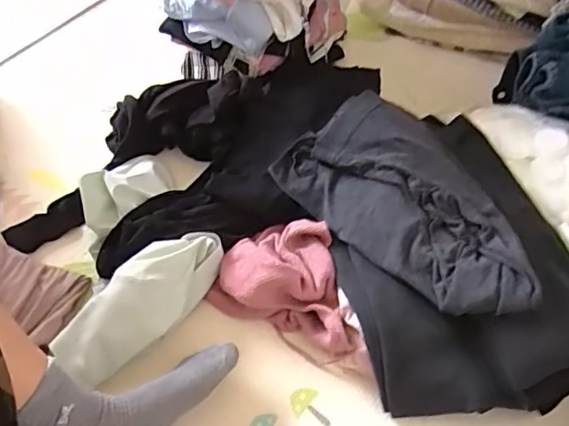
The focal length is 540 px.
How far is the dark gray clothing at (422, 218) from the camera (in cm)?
68.2
